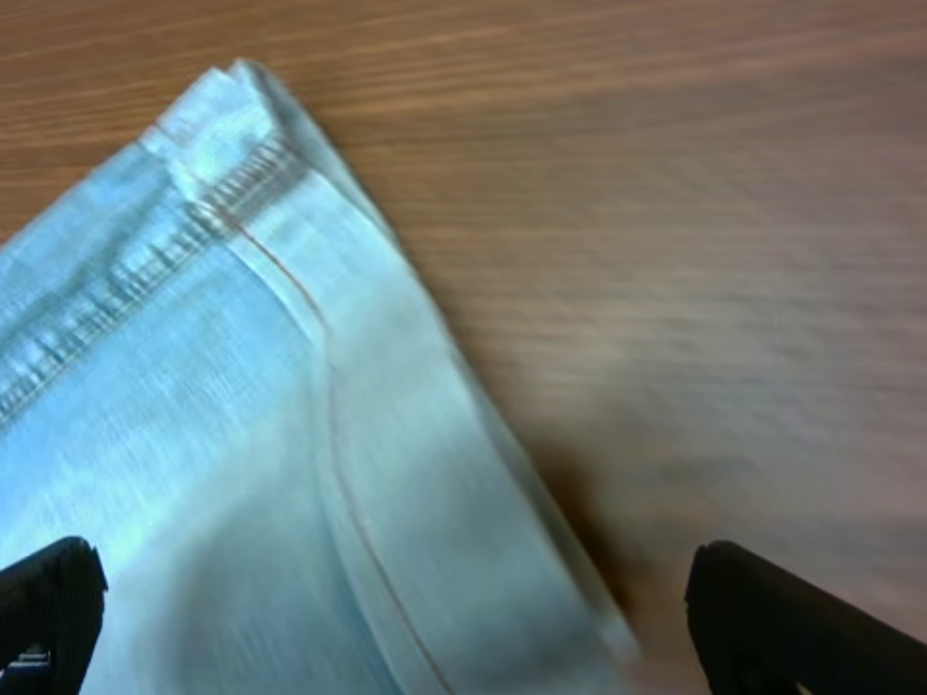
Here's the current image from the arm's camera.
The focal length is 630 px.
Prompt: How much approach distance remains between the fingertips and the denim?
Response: 10.2cm

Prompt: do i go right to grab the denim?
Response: no

